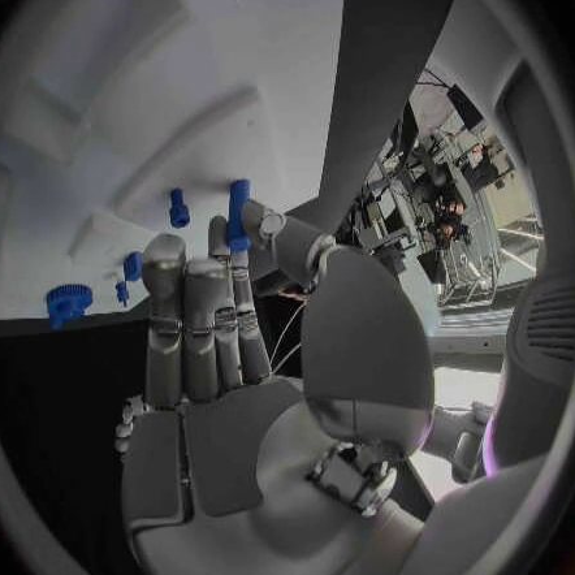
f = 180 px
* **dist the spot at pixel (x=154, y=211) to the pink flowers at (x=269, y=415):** Pink flowers not visible.
